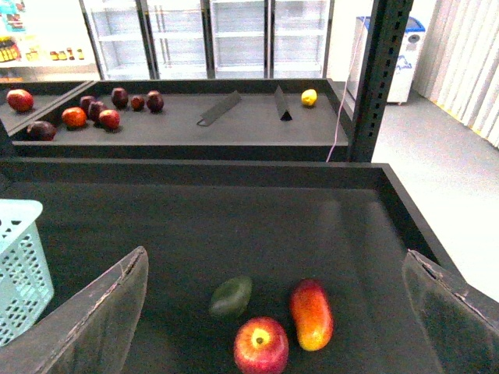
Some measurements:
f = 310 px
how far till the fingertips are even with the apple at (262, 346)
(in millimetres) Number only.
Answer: 183
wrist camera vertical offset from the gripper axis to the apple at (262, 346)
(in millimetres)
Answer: down 326
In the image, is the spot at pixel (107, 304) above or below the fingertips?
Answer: below
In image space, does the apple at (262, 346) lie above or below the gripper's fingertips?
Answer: below
